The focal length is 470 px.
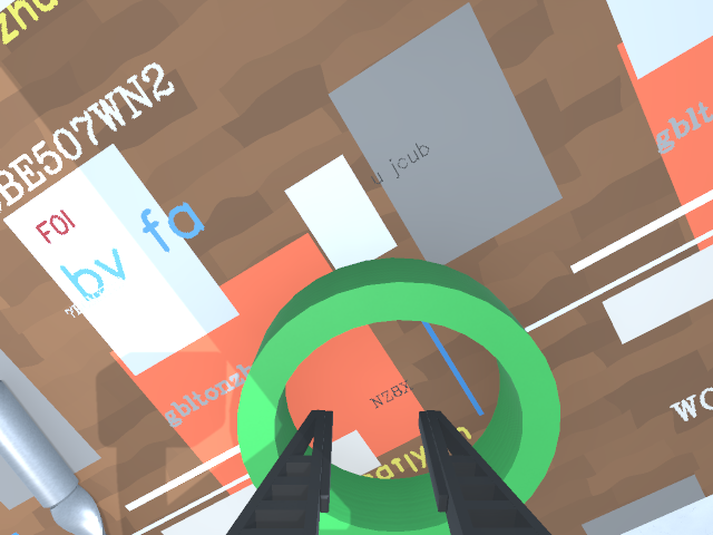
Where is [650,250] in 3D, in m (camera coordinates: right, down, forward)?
(0.095, -0.006, 0.152)

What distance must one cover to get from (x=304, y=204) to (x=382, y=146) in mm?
30

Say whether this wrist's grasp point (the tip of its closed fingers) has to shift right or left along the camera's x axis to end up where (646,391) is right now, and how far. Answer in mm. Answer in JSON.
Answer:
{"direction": "right", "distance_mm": 97}

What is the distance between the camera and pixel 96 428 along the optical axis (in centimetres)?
17.2

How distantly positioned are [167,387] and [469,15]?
0.154 metres

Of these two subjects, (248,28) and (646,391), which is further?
(646,391)

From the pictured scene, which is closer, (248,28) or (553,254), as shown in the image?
(248,28)

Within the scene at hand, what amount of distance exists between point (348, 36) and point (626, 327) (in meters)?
0.130

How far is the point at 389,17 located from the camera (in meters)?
0.132

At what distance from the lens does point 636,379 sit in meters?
0.166

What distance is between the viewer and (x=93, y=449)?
0.175m

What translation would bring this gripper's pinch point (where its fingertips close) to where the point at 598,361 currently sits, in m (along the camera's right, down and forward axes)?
(0.078, -0.013, 0.020)

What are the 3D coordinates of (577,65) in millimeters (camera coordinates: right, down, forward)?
(64, -58, 136)

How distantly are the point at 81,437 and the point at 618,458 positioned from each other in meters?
0.199

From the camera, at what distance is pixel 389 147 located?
0.142 metres

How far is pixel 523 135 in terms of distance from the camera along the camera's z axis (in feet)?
0.464

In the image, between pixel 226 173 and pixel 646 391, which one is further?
pixel 646 391

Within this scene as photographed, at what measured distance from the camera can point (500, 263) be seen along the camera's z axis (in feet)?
0.504

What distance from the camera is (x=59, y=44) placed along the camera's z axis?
0.134m

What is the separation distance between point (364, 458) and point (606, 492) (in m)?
0.094

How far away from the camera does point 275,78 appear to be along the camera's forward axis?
0.137 m

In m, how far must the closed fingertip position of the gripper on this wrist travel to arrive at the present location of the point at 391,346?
0.027

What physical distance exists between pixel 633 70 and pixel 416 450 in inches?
5.62

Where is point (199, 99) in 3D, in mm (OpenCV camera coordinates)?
(-46, -49, 138)
